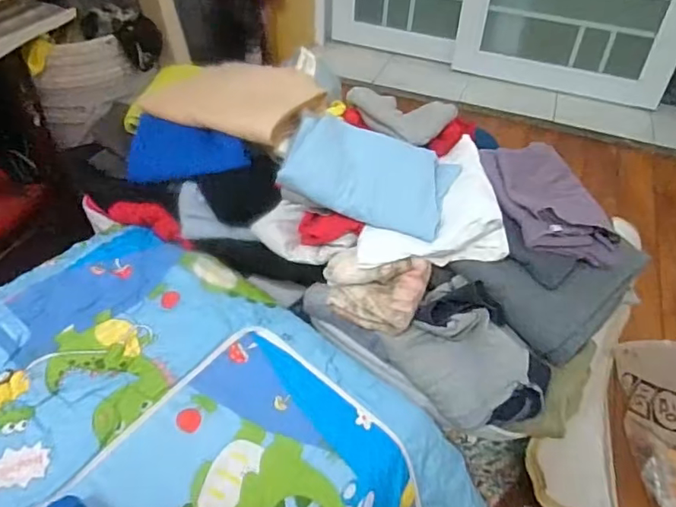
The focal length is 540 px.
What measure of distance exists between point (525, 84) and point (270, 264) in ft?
4.149

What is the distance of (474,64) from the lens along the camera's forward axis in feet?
5.609

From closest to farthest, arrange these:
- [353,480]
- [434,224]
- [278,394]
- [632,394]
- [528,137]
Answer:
[353,480], [278,394], [434,224], [632,394], [528,137]

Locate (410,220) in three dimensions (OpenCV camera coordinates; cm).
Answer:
(9.2, -4.4, 67.5)

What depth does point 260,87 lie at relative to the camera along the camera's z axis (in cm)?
83.4

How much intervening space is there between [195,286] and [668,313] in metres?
0.967

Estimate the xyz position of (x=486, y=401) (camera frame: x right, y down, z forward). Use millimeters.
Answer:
(175, 171, 648)

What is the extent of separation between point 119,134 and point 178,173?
141 millimetres

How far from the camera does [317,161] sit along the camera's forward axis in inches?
27.87

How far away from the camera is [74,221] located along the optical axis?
104.1cm

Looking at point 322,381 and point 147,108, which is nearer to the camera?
point 322,381

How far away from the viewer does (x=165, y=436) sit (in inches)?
22.22

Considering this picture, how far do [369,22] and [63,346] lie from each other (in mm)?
1559

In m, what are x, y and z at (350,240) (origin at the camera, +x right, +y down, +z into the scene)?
(0.017, -0.020, 0.709)

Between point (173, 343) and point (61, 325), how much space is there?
0.446 ft

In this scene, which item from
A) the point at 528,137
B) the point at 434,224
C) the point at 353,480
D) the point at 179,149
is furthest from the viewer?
the point at 528,137

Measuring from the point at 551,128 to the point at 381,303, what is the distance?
116.0 cm

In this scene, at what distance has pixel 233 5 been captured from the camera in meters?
1.532

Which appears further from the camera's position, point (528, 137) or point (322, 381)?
point (528, 137)

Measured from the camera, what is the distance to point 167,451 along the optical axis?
55.7cm

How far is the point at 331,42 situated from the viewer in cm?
186.5

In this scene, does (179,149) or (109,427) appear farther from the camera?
(179,149)

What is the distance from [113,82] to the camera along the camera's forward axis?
100.8 centimetres
